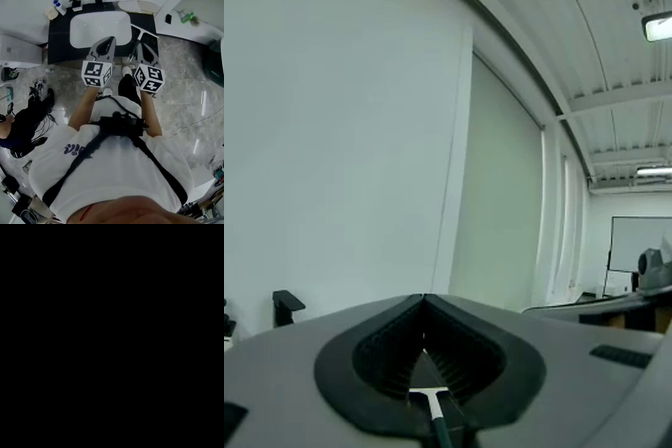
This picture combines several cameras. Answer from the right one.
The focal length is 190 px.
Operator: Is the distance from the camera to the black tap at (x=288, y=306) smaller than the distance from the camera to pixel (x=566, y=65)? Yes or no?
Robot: Yes
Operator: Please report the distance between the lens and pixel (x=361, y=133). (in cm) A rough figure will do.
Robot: 48 cm
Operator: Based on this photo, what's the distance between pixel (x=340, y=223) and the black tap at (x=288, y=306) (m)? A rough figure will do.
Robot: 0.25 m
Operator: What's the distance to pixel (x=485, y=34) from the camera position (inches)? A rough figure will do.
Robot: 38 in
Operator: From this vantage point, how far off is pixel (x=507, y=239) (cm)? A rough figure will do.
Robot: 138 cm
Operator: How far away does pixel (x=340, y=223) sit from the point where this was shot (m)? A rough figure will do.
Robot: 0.46 m
